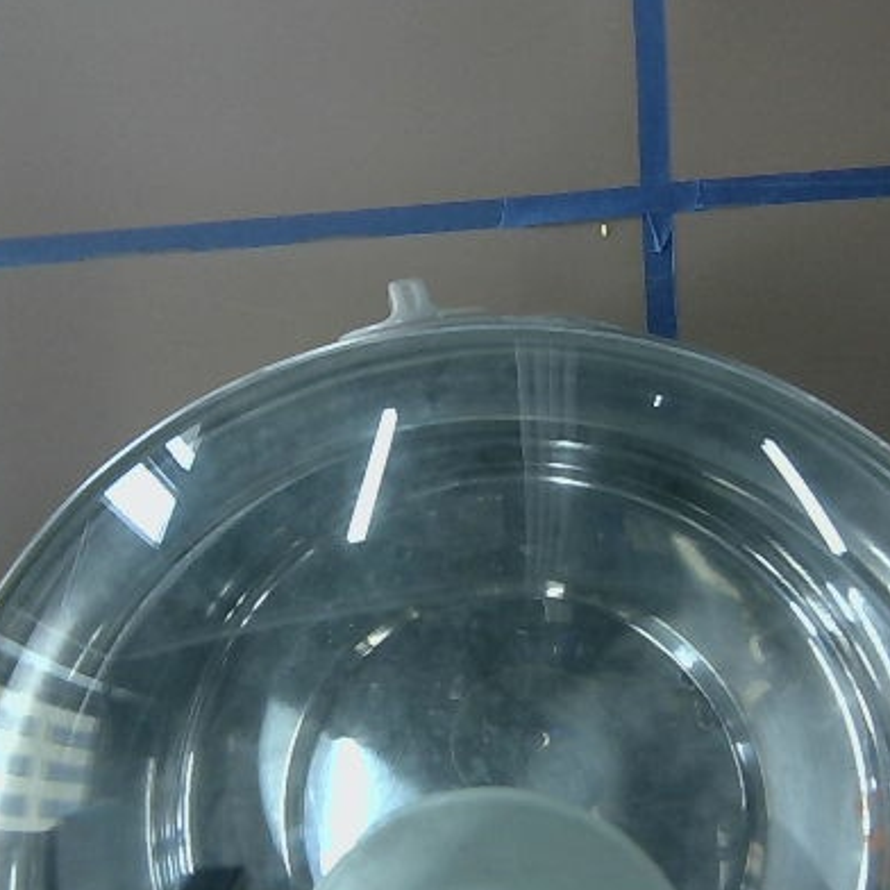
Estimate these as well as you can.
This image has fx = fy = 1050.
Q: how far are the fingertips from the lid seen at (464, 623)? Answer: From the fingertips, the distance to the lid seen at (464, 623) comes to 124 millimetres.
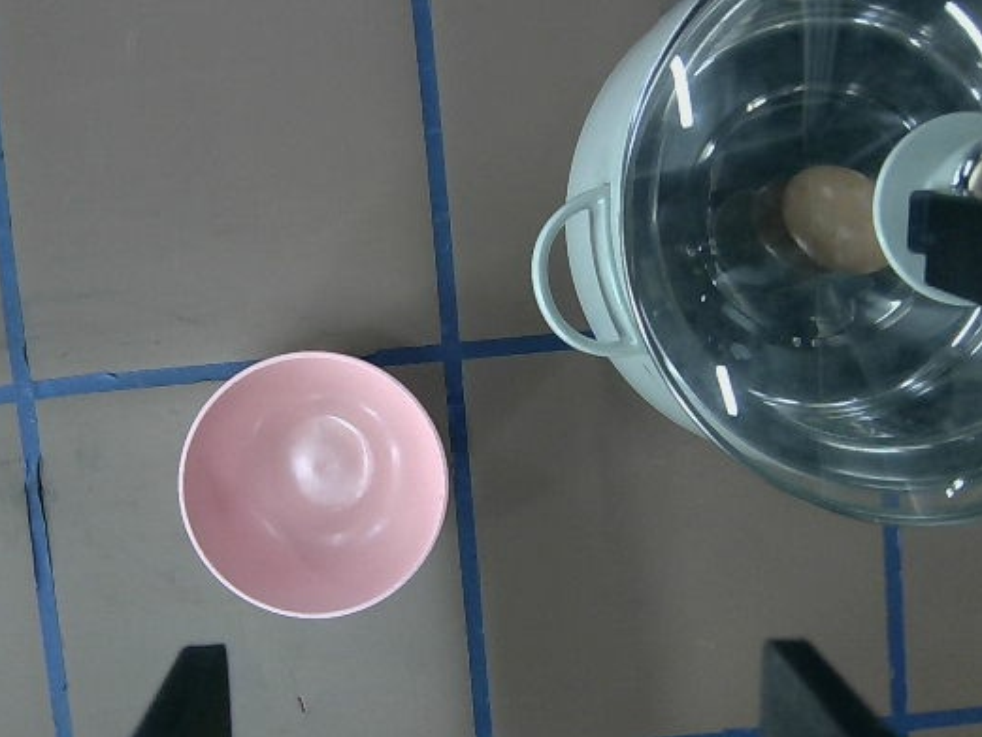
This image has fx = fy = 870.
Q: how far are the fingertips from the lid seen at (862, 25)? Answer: From the fingertips, the distance to the lid seen at (862, 25) comes to 370 millimetres.
